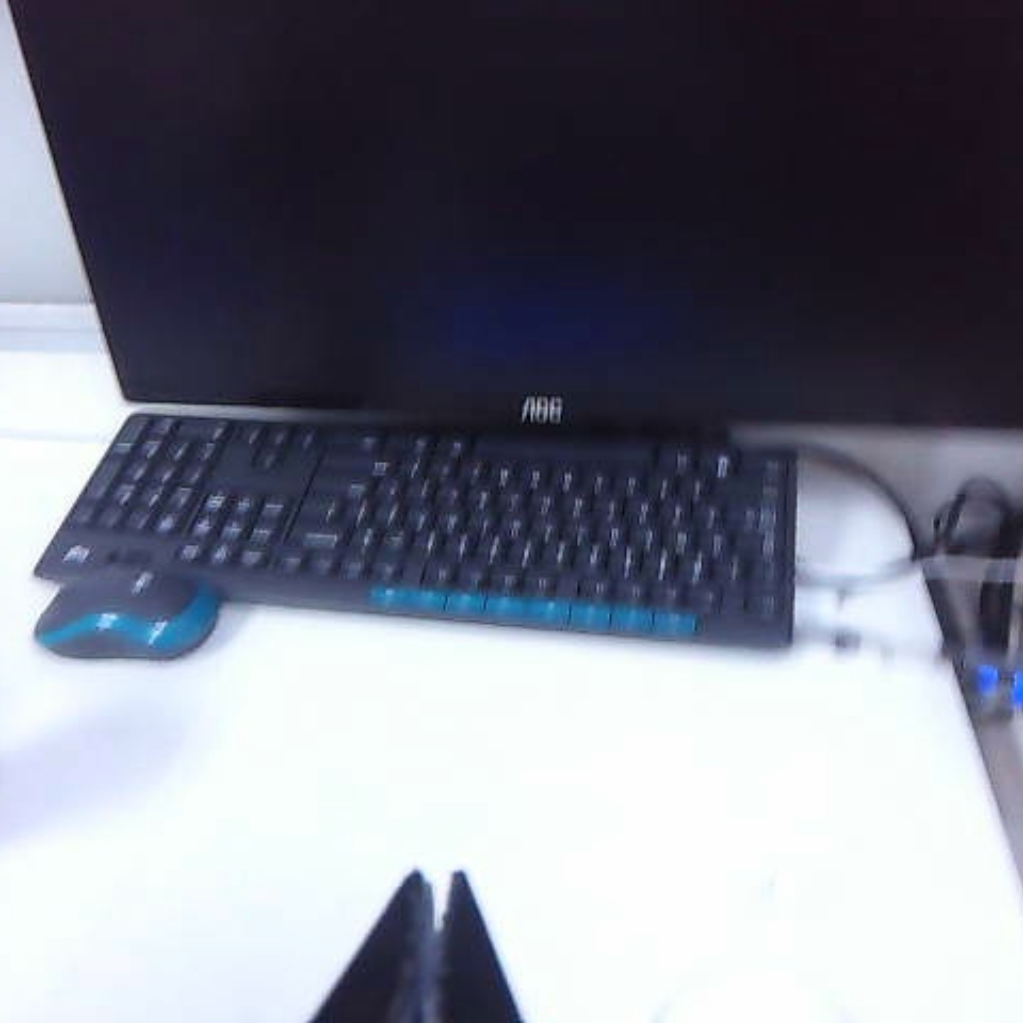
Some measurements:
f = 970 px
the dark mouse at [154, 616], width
roughly 4.6 cm
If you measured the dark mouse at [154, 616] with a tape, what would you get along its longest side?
roughly 9.3 cm
